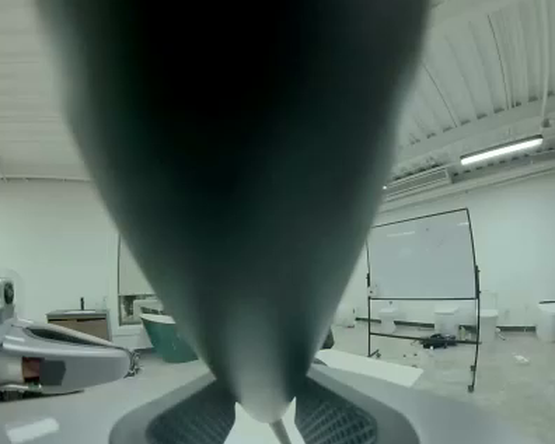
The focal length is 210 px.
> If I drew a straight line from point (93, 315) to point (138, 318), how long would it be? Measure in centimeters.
90.2
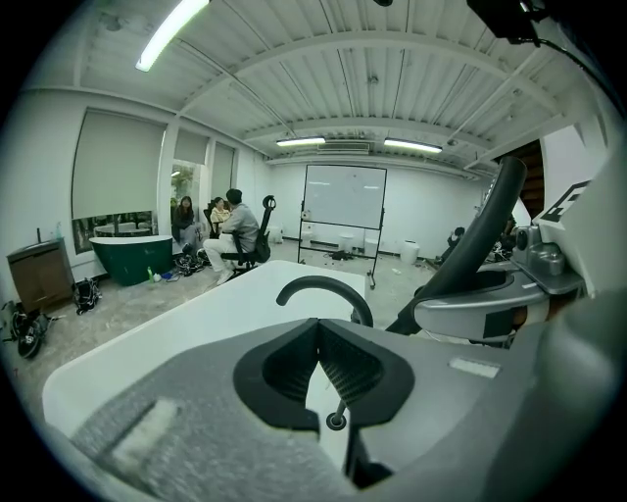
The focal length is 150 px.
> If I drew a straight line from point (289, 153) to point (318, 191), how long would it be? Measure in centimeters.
288.6
